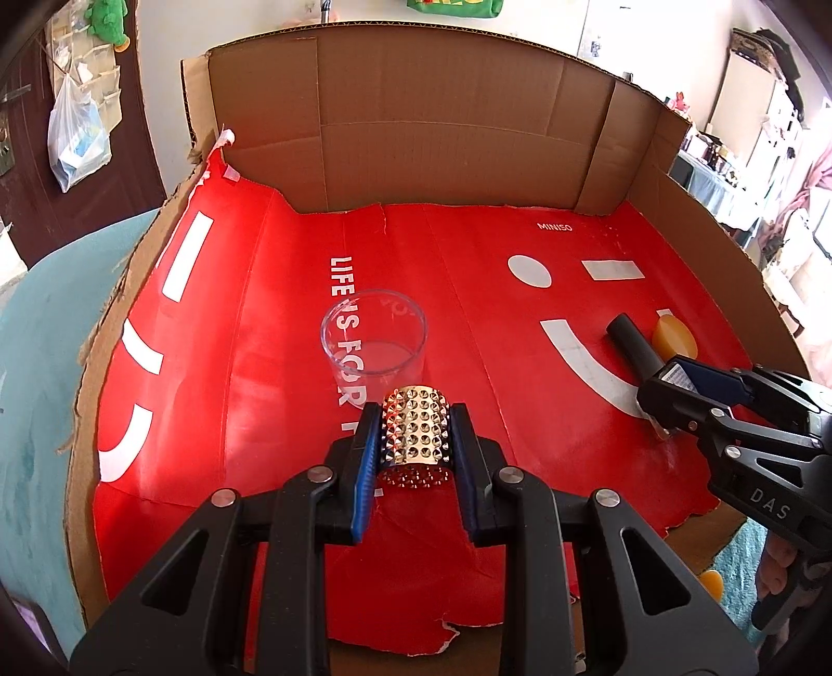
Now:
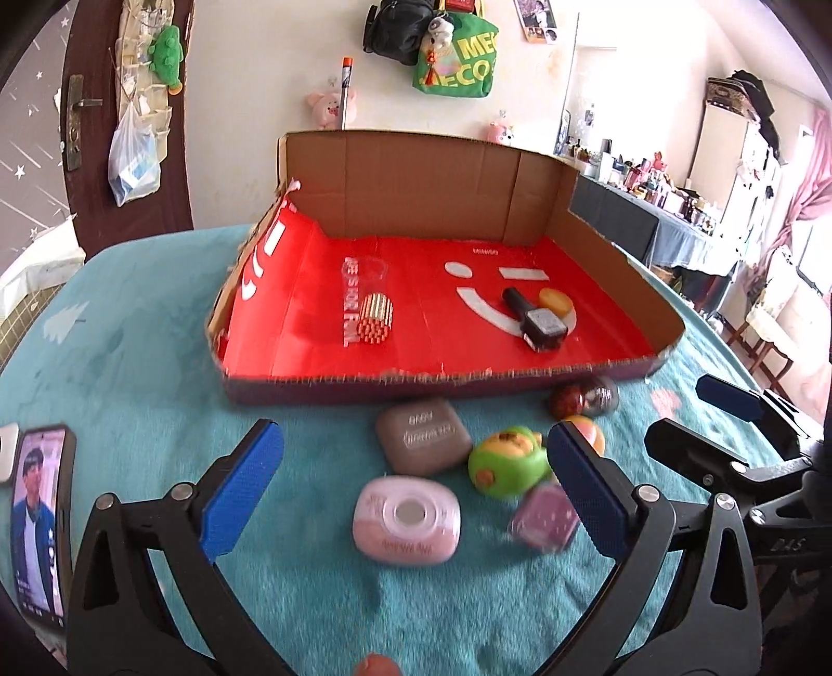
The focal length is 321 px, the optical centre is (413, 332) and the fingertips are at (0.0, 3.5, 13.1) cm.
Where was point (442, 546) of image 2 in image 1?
out of view
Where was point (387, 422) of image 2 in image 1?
out of view
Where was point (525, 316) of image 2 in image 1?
[654, 380]
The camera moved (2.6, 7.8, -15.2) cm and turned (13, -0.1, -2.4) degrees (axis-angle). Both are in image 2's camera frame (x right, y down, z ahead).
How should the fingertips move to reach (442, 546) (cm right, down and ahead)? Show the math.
In image 1: out of view, so can't triangulate
Depth ≈ 12.2 cm
Right of the camera ≈ 1.4 cm
Down from the camera ≈ 9.7 cm
Offset = (right, down, depth) - fingertips = (1.4, 9.7, 12.2) - (0.0, 3.5, 13.1) = (1.4, 6.2, -0.9) cm
If I closed now, would that point be between the fingertips? no
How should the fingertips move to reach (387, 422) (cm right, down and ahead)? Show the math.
In image 1: out of view, so can't triangulate
Depth ≈ 17.7 cm
Right of the camera = (x - centre x) * depth / focal length = (387 - 413) * 17.7 / 321 = -1.4 cm
Down from the camera = (y - centre y) * depth / focal length = (422 - 332) * 17.7 / 321 = 5.0 cm
Offset = (right, down, depth) - fingertips = (-1.4, 5.0, 17.7) - (0.0, 3.5, 13.1) = (-1.4, 1.5, 4.6) cm
If I closed now, would that point be between the fingertips? no
